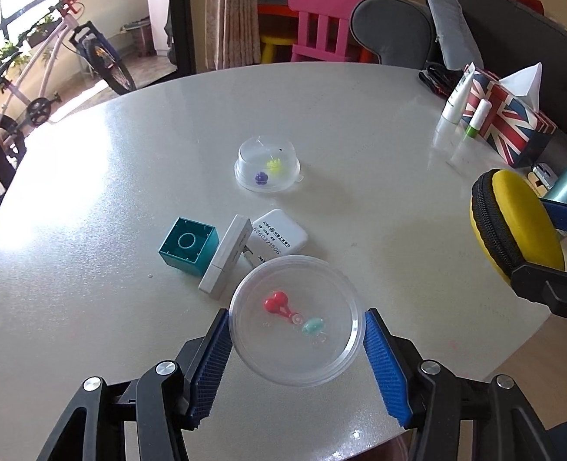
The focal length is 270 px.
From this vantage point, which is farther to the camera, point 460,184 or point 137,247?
point 460,184

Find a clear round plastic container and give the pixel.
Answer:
[295,318]

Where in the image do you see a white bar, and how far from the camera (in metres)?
[225,255], 0.169 metres

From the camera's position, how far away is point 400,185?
247 mm

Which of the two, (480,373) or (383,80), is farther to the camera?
(383,80)

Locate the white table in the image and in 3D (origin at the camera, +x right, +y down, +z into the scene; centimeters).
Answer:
[360,151], at (8.3, -8.8, 27.6)

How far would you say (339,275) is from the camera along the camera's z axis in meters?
0.123

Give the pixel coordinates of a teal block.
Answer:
[189, 246]

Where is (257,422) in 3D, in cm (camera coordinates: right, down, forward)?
(-1.7, 11.3, 13.0)

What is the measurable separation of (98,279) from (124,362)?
7.4 centimetres

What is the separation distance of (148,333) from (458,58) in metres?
0.763

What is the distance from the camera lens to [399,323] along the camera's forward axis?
0.547 ft

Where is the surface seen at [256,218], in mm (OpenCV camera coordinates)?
(-22, -9, 217)

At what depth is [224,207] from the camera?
8.81 inches

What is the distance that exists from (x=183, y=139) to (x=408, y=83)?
16.63 inches

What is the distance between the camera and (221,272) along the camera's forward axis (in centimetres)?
16.5

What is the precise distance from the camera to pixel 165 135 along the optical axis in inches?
11.42

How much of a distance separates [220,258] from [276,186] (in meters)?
0.094

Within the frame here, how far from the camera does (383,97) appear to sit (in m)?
0.368

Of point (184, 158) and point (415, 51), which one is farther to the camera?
point (415, 51)

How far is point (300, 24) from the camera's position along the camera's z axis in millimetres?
910
